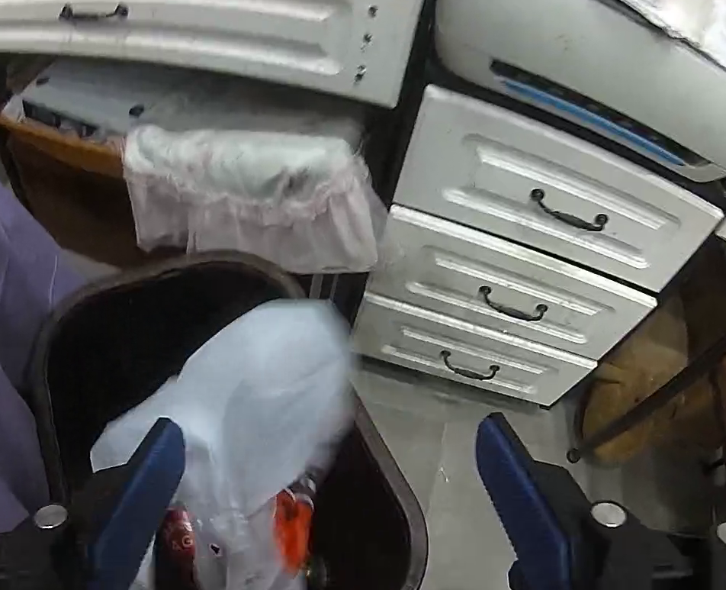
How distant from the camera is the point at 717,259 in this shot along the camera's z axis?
81.5 cm

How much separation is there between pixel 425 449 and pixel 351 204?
0.498 metres

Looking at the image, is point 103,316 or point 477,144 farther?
point 477,144

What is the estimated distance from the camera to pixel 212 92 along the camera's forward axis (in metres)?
0.651

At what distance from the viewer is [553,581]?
2.73 inches

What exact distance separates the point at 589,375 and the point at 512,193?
423 millimetres

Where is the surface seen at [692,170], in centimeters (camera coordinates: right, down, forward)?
(38.9, -14.5, 43.7)

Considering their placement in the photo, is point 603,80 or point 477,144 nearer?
point 603,80

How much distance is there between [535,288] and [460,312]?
126 millimetres

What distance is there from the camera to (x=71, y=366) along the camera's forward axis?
30.9cm

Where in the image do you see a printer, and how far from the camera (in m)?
[597,75], 0.374 m

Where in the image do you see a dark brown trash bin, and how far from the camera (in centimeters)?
(391,496), 26.8 centimeters

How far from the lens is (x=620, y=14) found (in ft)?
1.025

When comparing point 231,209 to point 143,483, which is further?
point 231,209

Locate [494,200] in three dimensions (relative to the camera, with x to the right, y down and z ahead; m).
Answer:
(0.165, -0.118, 0.563)

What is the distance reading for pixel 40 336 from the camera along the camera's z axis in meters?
0.273

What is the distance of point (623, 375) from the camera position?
0.791 m

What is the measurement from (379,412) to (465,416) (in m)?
0.177

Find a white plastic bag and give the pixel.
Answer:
(254, 397)

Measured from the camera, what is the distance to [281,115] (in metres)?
0.601

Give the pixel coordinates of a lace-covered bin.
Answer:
[246, 182]
